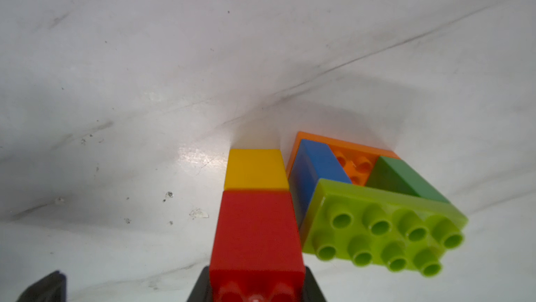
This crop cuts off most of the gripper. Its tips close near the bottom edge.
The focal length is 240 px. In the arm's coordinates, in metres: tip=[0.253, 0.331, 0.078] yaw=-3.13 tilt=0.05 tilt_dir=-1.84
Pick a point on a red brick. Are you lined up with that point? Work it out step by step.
Red brick: at (258, 232)
Going straight down, the gripper lands at: (256, 284)
Gap right in the image ≈ 0.001 m
Gap up in the image ≈ 0.025 m
Image right, in the arm's axes = (cos(yaw), sin(yaw)) = (cos(-3.13), sin(-3.13)) = (-1.000, -0.012)
Image up, in the arm's axes = (-sin(yaw), cos(yaw)) = (0.012, -1.000)
Move = gap right × image right + gap up × image up = 0.001 × (-1.000, -0.012) + 0.025 × (0.012, -1.000) = (-0.001, -0.025) m
Goal = tip + move = (0.253, 0.331) + (-0.001, -0.025) = (0.252, 0.306) m
Distance to move = √((-0.001)² + (-0.025)²) = 0.025 m
Lined up (within 0.02 m)? 0.025 ≥ 0.02, so no
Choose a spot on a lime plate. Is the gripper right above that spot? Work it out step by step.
Lime plate: at (385, 229)
Going straight down, the gripper lands at: (256, 284)
Gap right in the image ≈ 0.052 m
Gap up in the image ≈ 0.019 m
Image right, in the arm's axes = (cos(yaw), sin(yaw)) = (cos(-3.13), sin(-3.13)) = (-1.000, -0.012)
Image up, in the arm's axes = (-sin(yaw), cos(yaw)) = (0.012, -1.000)
Move = gap right × image right + gap up × image up = 0.052 × (-1.000, -0.012) + 0.019 × (0.012, -1.000) = (-0.052, -0.020) m
Goal = tip + move = (0.253, 0.331) + (-0.052, -0.020) = (0.201, 0.311) m
Distance to move = √((-0.052)² + (-0.020)²) = 0.056 m
Lined up (within 0.02 m)? 0.056 ≥ 0.02, so no
